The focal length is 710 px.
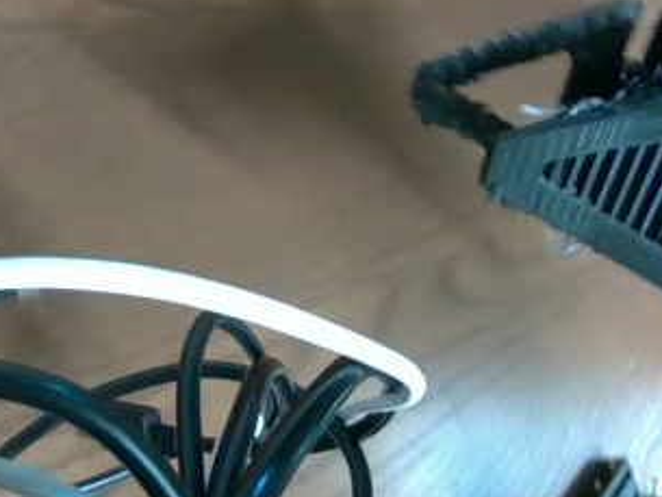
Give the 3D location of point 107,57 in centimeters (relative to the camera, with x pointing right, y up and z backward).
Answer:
(-10.4, 8.9, -32.2)

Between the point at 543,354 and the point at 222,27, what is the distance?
35.4 centimetres

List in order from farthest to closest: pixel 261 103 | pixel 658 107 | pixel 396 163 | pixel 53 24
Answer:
pixel 396 163
pixel 261 103
pixel 53 24
pixel 658 107

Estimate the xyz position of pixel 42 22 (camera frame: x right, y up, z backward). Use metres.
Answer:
(-0.126, 0.099, -0.299)

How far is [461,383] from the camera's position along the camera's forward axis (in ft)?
1.568

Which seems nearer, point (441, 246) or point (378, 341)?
point (378, 341)

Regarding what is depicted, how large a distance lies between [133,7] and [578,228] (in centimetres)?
23.8

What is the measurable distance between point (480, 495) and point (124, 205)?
30.0 centimetres

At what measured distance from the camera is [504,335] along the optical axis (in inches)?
21.23

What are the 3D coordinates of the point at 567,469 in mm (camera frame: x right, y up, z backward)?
(175, -168, -559)

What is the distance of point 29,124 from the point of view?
28.0cm

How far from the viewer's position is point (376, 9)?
20.50 inches

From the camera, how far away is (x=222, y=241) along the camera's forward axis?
0.347 m

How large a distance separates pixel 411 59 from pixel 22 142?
33.1cm

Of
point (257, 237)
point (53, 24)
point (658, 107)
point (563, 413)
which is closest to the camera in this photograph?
point (658, 107)

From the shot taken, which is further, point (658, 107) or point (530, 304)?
point (530, 304)

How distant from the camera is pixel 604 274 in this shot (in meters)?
0.715

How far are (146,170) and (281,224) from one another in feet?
0.287

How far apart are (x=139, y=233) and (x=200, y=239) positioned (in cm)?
3.6

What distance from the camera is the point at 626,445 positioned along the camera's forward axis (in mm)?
652

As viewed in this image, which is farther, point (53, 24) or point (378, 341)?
point (378, 341)

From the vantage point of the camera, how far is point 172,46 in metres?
0.356

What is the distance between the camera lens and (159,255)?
0.315 metres
